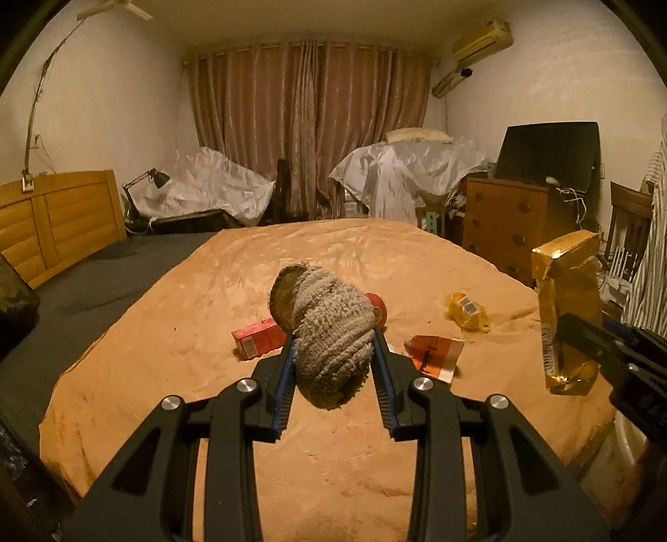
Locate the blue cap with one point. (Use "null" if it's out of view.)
null
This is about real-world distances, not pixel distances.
Give me the direct distance from pixel (386,451) to pixel (146,400).
0.333 meters
When you look at this picture and think about how far things are from the camera, which would you say is nearer, the balled grey knit sock or pixel (168,282)? (Use "null" if it's out of view.)
The balled grey knit sock
Along the viewing direction, how far away is pixel (186,237)?
1.255 meters
